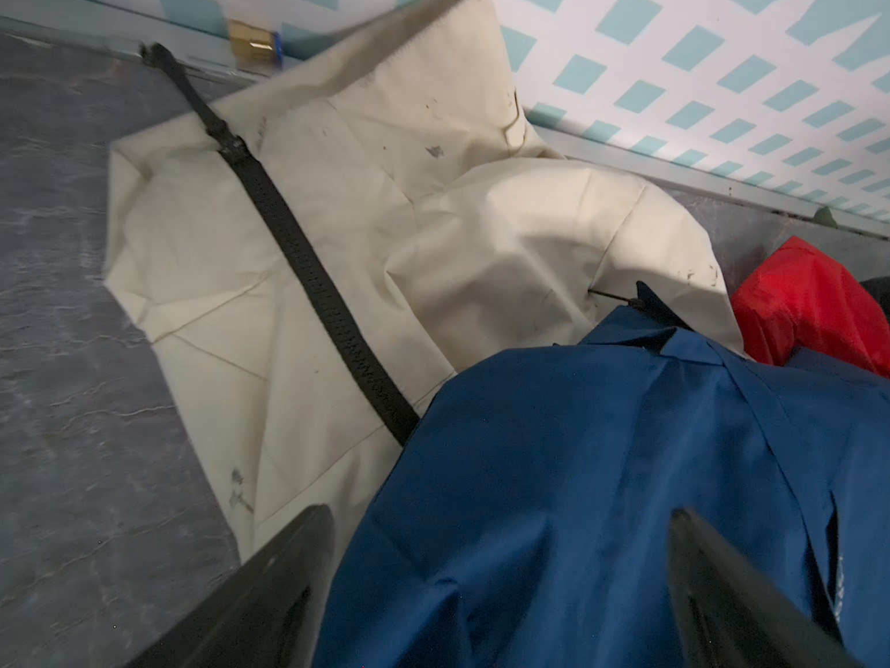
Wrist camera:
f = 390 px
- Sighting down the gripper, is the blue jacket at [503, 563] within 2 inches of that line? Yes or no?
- Yes
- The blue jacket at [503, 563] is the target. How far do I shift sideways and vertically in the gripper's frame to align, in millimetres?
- The gripper should go 1 millimetre right and 30 millimetres down.
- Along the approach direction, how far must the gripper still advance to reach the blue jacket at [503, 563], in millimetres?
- 11 millimetres from the fingertips.
